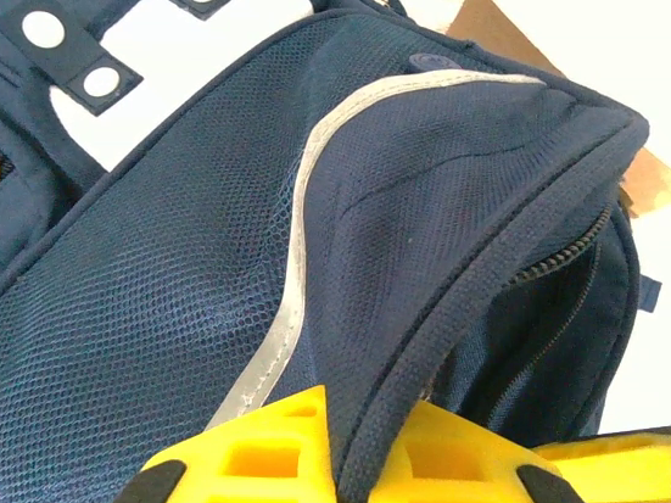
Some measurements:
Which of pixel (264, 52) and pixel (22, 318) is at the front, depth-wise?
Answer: pixel (22, 318)
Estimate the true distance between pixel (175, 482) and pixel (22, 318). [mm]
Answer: 110 mm
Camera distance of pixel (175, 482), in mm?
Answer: 60 mm
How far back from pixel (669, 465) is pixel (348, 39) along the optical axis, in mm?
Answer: 37 mm
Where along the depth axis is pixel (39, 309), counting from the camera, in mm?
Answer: 141 mm
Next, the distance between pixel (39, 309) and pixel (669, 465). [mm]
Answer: 179 mm
